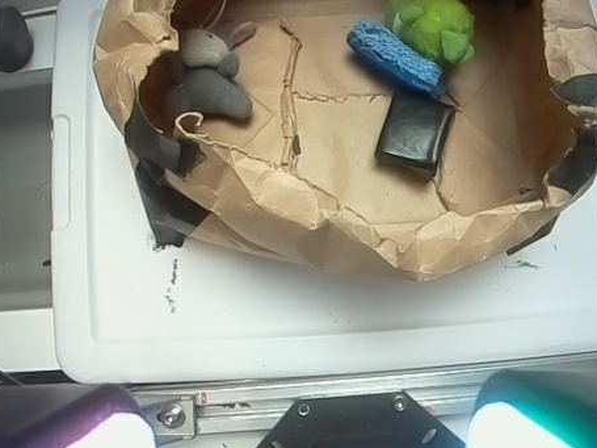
Is the spot at pixel [223, 335] out past 600 millimeters from the camera? (Y/N)

N.

The spot at pixel [378, 351] is how far from the camera? A rough figure will do.

The spot at pixel [378, 351] sits about 278 millimeters away.

Farther one, the spot at pixel [445, 139] or the spot at pixel [253, 184]?

The spot at pixel [445, 139] sits farther back.

In this picture, how far from the camera is the spot at pixel [207, 199]? A rough figure will do.

191 millimeters, roughly.

From this vantage point, how far off is the spot at pixel [71, 294]? A rough figure will do.

I'd say 290 millimeters.

From the viewpoint of this shot, is the spot at pixel [349, 34] under 130 millimeters away? (Y/N)

N.

Measure how far the spot at pixel [207, 199] and the spot at pixel [223, 335] are from each other. A rough figure will do.

It comes to 125 millimeters.

Length of the straight line joining the spot at pixel [71, 294] and the spot at pixel [378, 351]? A rough figure will do.

Straight line: 212 millimeters.

